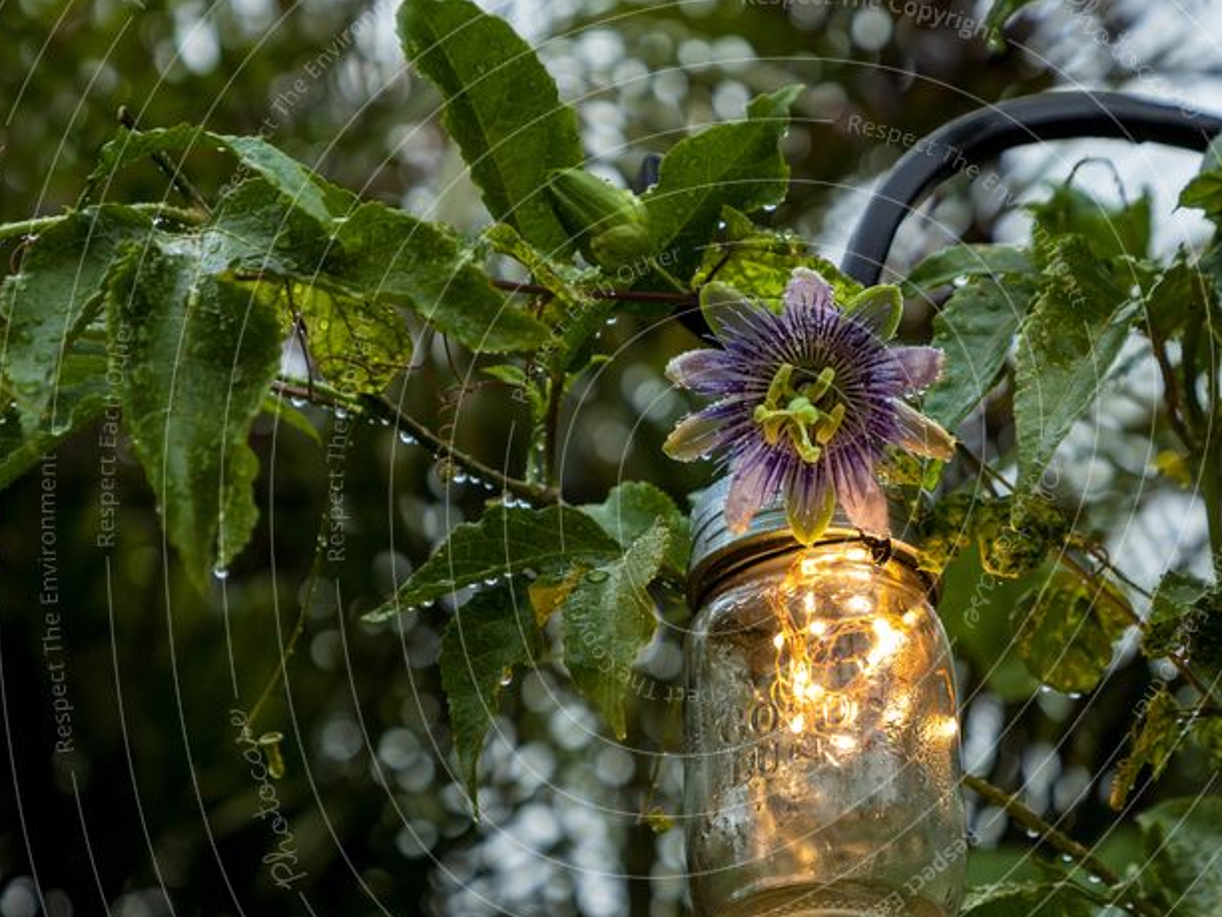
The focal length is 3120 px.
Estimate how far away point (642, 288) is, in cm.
90.7
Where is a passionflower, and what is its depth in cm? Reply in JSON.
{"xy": [806, 401], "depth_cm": 82.3}
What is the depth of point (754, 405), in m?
0.848
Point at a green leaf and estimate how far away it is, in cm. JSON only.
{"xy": [371, 266], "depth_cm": 80.9}
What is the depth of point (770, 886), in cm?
84.0
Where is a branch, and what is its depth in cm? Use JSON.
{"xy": [417, 437], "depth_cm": 92.6}
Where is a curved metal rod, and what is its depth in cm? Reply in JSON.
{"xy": [1007, 136], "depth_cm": 102.0}
